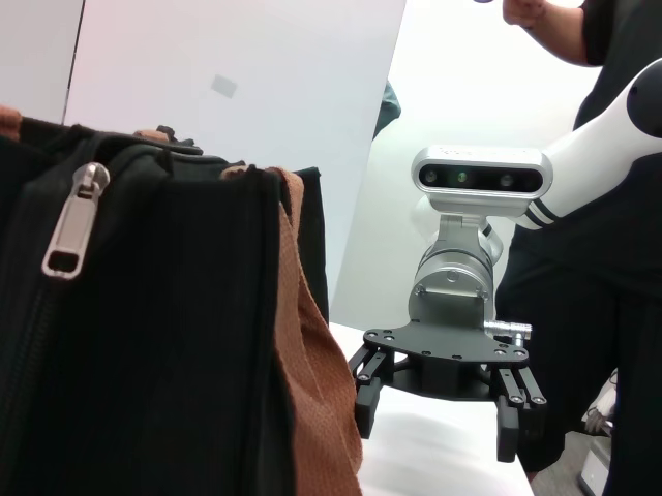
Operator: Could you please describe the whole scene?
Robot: A dark fabric item with a metal zip and brownish trim fills the left side of the view. To the right, a robot arm with a camera module and a two-fingered gripper points down over a white surface. A person in dark clothing is partly visible behind the arm, near pale panels.
Operator: In this picture, how far from the camera is the black fabric at (156, 352), in cm? Leave out the unit.
Robot: 17.5
Operator: Which one is farther, camera-wise: pixel (193, 298) or pixel (410, 97)?
Robot: pixel (410, 97)
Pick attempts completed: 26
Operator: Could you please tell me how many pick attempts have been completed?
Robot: 26 pick attempts have been completed.
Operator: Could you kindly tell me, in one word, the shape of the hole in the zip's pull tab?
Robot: Rectangular
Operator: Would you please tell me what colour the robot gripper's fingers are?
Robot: The gripper's fingers are black.
